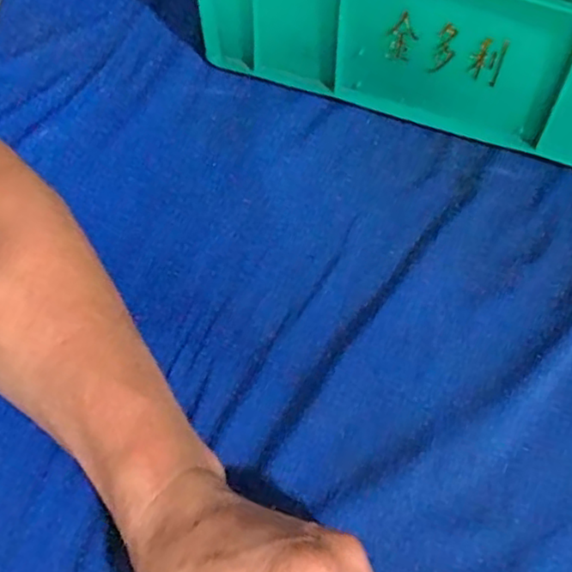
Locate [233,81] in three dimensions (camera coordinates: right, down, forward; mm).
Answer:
(-42, -168, 527)

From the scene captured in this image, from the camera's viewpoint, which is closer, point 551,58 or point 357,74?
point 551,58

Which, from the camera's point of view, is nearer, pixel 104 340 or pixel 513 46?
pixel 104 340

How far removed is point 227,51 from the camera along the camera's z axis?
0.510 m

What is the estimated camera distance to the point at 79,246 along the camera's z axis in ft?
1.171

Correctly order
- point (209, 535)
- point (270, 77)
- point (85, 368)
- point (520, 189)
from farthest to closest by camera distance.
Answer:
point (270, 77) → point (520, 189) → point (85, 368) → point (209, 535)

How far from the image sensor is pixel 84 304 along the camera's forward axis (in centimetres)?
33.1

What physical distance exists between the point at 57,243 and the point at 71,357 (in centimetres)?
6.5

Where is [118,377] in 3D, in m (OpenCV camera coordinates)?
(-0.078, 0.043, 0.314)

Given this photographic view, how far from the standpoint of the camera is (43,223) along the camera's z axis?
1.152ft

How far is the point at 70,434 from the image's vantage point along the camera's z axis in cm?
31.6

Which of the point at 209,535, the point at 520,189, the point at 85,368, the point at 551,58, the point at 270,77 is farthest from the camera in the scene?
the point at 270,77

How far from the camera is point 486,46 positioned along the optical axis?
420 millimetres

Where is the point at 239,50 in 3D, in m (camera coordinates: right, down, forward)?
(-0.036, -0.185, 0.504)

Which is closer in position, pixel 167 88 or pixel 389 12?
pixel 389 12

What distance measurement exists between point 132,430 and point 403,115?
1.074 ft

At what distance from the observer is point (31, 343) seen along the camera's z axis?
0.327 metres

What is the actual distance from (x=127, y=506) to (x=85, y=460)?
3.7 cm

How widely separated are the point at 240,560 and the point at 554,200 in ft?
1.095

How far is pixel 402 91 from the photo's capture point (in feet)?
1.584

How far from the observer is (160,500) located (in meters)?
0.280

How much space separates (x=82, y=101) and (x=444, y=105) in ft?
0.989

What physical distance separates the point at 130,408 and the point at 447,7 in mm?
314
